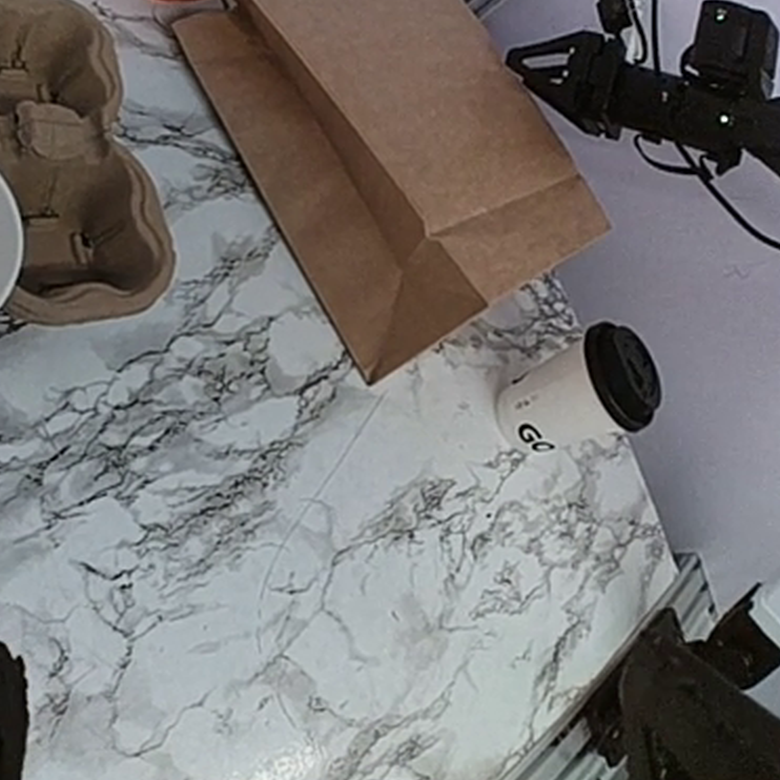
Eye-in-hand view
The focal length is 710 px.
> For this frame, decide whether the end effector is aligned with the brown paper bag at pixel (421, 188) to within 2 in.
no
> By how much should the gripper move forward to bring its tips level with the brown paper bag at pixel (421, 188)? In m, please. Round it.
0.37 m
